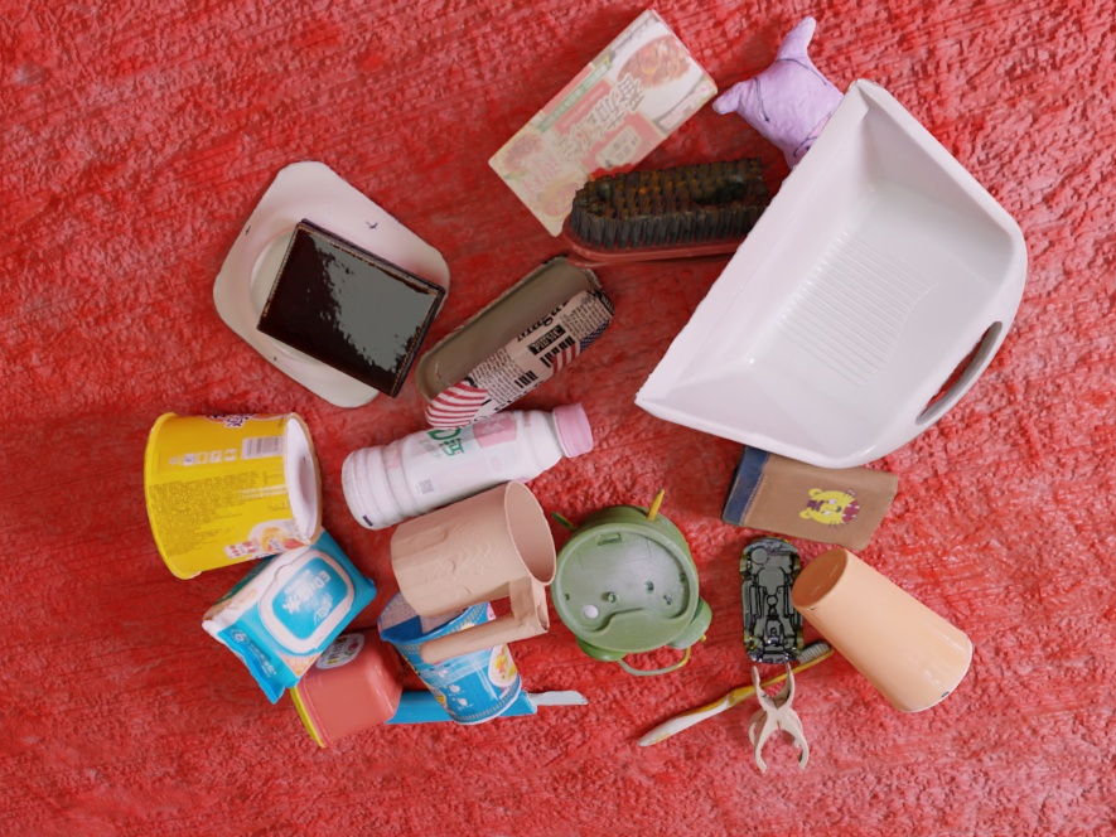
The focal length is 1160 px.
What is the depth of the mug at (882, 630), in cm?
88.5
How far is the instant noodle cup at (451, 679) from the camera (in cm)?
97.7
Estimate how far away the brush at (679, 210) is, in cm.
80.6
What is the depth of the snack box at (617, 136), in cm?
81.5
